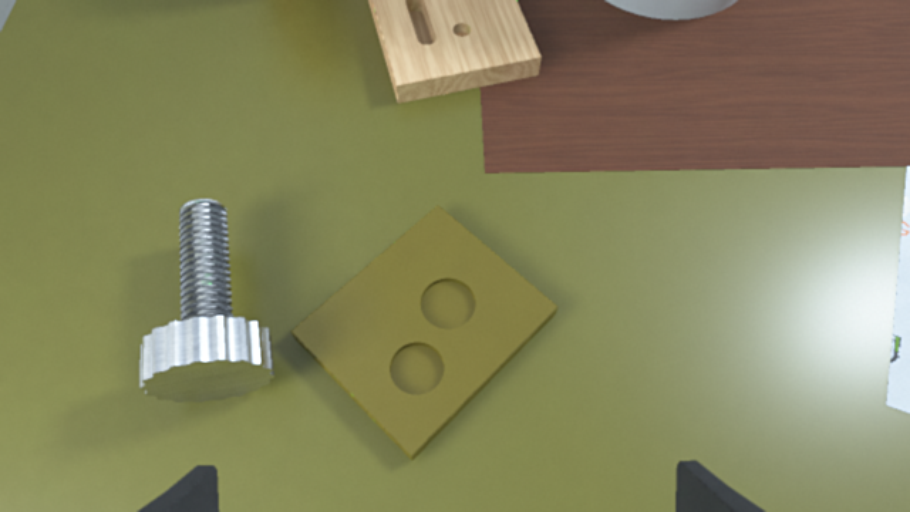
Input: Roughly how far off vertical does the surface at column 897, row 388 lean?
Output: 90°
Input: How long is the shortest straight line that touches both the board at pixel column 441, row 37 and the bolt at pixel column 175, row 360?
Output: 0.106 m
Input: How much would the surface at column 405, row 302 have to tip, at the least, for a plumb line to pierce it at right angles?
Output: 0°
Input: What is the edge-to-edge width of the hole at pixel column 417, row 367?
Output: 0.022 m
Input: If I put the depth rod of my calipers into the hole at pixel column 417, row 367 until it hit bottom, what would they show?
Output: 0.004 m
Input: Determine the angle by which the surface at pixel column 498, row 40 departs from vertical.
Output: 90°
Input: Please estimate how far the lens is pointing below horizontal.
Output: 63°
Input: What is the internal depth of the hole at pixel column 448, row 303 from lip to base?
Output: 0.003 m
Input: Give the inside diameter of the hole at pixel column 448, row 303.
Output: 0.024 m
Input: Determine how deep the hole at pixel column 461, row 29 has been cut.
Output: 0.006 m
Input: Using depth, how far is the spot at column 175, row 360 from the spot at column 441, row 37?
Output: 0.212 m
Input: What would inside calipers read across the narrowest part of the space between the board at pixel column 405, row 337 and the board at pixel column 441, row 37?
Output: 0.070 m
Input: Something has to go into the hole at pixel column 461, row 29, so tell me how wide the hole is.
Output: 0.010 m
